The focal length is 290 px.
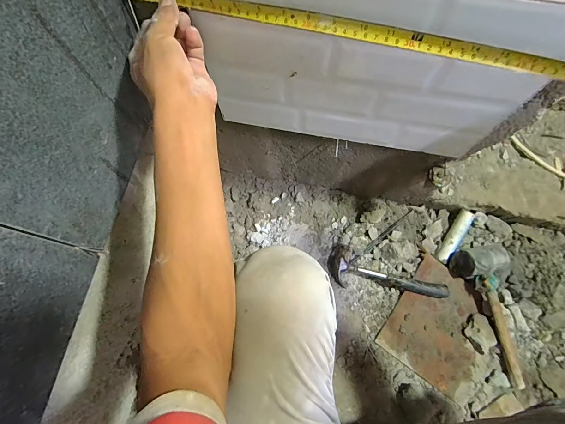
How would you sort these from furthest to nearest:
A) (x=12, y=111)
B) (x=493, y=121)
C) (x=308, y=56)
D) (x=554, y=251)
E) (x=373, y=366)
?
(x=554, y=251), (x=373, y=366), (x=493, y=121), (x=308, y=56), (x=12, y=111)

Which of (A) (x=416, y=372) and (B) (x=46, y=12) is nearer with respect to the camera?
(B) (x=46, y=12)

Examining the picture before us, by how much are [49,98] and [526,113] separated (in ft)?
1.785

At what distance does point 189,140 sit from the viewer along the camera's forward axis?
0.886 feet

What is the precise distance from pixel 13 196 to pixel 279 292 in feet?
0.761

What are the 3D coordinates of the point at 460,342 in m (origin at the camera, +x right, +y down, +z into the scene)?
(0.407, 0.297, 0.671)

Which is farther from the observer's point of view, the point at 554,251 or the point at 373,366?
the point at 554,251

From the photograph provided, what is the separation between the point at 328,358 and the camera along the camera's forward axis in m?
0.308

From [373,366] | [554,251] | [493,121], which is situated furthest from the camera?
[554,251]

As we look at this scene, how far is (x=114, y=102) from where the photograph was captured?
333 millimetres

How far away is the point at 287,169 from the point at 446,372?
0.580 m

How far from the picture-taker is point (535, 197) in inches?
27.27

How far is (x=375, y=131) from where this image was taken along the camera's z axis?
1.514 feet

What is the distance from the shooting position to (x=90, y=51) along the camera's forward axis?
287 millimetres

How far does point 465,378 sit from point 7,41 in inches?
35.45

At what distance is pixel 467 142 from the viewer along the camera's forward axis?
1.466 ft

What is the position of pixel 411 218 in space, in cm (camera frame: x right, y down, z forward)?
(32.2, 1.7, 73.4)

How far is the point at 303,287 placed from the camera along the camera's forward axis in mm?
275

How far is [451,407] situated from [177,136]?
2.536 feet

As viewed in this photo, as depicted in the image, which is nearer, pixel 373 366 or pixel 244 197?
pixel 373 366

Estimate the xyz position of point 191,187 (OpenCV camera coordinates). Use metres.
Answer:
(-0.083, -0.022, 0.265)

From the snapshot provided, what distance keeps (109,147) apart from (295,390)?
0.333 meters

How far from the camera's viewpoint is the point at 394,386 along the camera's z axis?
64.1 cm
